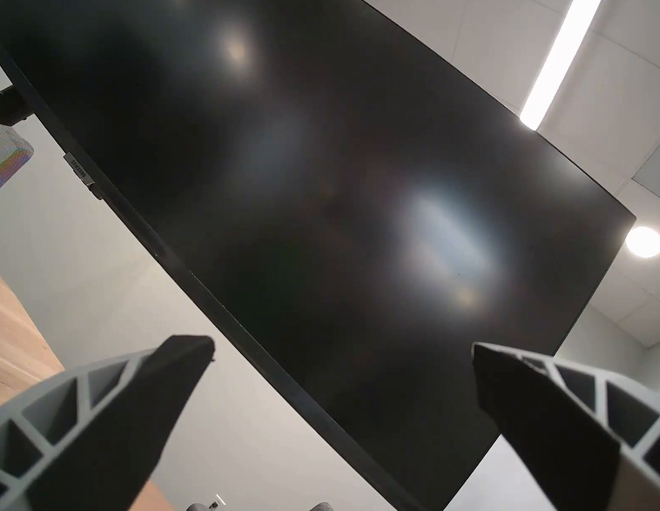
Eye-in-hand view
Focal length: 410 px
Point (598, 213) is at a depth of 14.8 in.
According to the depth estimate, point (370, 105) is 15.7 in from the camera.
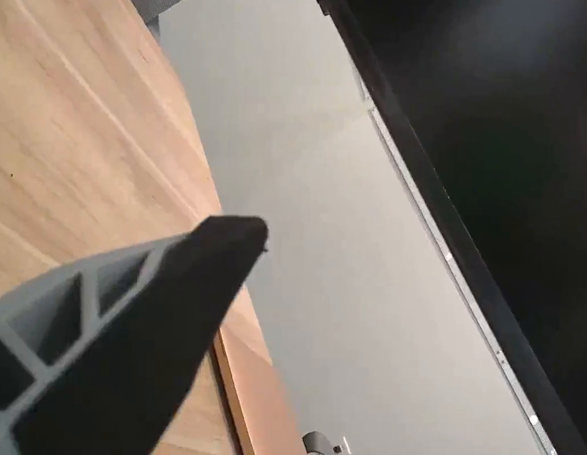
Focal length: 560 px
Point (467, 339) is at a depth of 96.8 in.
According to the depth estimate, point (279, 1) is 98.2 in from the camera.
